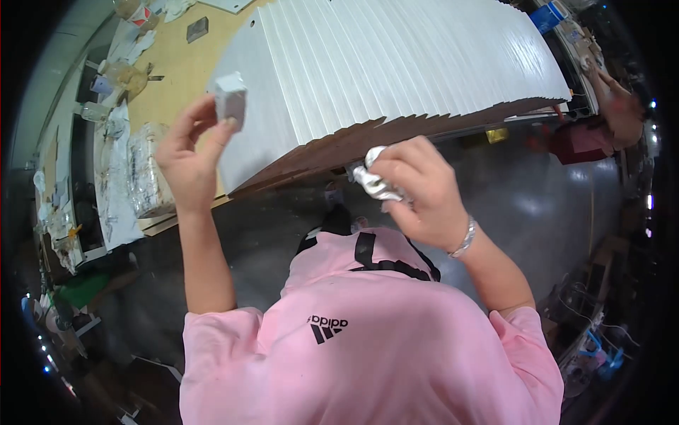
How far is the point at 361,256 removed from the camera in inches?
13.92

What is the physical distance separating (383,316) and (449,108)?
27.8cm

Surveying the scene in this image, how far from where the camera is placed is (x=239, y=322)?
0.245 metres

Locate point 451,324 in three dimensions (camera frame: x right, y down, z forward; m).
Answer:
(0.121, 0.125, 0.184)

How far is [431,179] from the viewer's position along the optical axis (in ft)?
0.620

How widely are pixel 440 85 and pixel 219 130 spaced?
0.290 meters

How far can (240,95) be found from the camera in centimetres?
16.0

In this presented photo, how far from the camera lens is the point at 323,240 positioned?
1.525 ft

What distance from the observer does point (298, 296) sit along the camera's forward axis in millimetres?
241

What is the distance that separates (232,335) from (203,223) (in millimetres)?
145

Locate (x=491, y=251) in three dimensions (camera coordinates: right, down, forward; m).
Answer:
(0.189, 0.055, 0.217)

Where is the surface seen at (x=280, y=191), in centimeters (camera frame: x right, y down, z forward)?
(-35.0, -9.7, 130.3)

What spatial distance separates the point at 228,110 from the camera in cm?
17.1

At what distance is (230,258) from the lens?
1430 mm

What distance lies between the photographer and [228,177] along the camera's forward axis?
39.7 cm
